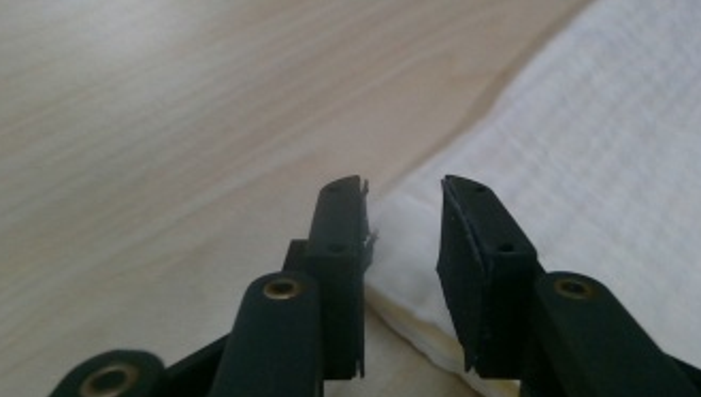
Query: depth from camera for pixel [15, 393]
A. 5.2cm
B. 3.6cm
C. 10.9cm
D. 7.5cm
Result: C
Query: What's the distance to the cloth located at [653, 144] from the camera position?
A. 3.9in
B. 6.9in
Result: B
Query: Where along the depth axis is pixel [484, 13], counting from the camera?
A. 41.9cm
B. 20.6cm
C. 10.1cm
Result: B
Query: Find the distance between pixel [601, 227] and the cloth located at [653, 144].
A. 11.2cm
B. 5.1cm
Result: B
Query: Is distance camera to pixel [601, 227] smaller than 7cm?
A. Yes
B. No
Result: B
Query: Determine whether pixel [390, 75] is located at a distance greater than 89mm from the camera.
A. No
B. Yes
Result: B
